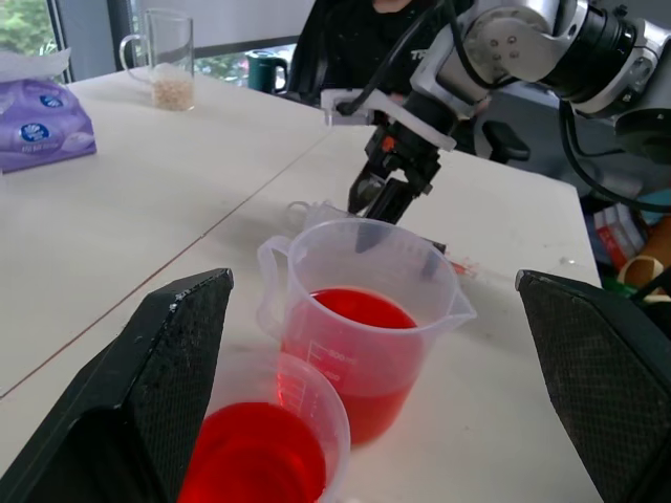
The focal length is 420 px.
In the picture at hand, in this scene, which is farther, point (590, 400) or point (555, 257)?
point (555, 257)

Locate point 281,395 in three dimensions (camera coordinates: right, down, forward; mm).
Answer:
(-27, 69, 201)

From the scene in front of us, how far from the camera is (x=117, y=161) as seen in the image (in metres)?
0.46

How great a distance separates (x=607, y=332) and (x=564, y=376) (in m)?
0.02

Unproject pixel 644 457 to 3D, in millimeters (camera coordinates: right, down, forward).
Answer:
(45, 30, 60)

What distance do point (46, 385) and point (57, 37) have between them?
1086mm

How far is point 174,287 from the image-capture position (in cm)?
8.0

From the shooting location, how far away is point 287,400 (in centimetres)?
20.1

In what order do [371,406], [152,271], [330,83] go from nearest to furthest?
[371,406]
[152,271]
[330,83]

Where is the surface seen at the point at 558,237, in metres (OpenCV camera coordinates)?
(0.267, -0.021, 0.496)

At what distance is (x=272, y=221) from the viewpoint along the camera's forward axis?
412mm

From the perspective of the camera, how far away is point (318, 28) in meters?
1.10

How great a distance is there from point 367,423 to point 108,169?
0.38 m

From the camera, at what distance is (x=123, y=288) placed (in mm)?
303

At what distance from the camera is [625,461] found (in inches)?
2.49

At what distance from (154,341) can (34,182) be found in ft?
1.42

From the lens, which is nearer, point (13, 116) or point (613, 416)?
point (613, 416)

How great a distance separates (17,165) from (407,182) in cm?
38.2

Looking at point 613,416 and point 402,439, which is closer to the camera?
point 613,416

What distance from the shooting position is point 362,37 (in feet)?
3.37

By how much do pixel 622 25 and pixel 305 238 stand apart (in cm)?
25.4

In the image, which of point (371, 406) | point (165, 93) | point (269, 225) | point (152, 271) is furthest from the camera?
point (165, 93)

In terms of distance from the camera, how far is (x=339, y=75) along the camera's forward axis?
1.08 m
